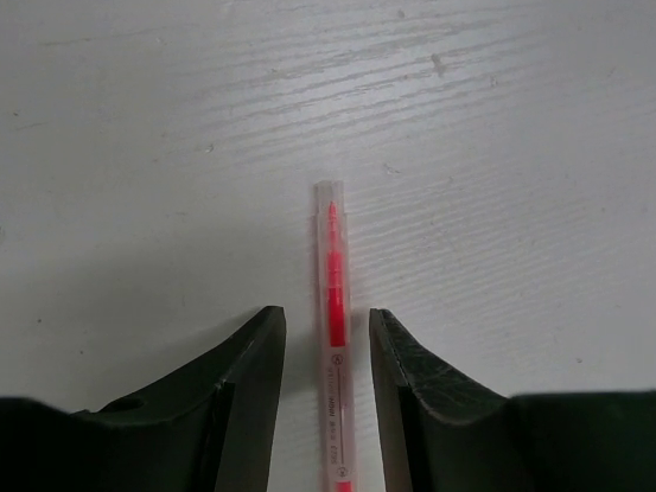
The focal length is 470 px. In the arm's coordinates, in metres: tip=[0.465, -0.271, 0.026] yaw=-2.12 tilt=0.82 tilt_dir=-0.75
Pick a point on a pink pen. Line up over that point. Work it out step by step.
Pink pen: at (335, 319)
Spot straight below the gripper: (322, 313)
Offset right in the picture ≈ 0.004 m
Offset up in the picture ≈ -0.002 m
Picture right, in the arm's axes = (cos(yaw), sin(yaw)) = (cos(-2.12), sin(-2.12)) = (-0.522, -0.853)
Picture up, in the arm's axes = (-sin(yaw), cos(yaw)) = (0.853, -0.522)
Move = offset right × picture right + offset up × picture up = 0.004 × (-0.522, -0.853) + (-0.002) × (0.853, -0.522) = (-0.004, -0.002) m
New position = tip + move = (0.465, -0.271) + (-0.004, -0.002) = (0.461, -0.273) m
Length of the move = √((-0.004)² + (-0.002)²) = 0.004 m
Lined up before the move (within 0.02 m)? 0.004 < 0.02, so yes
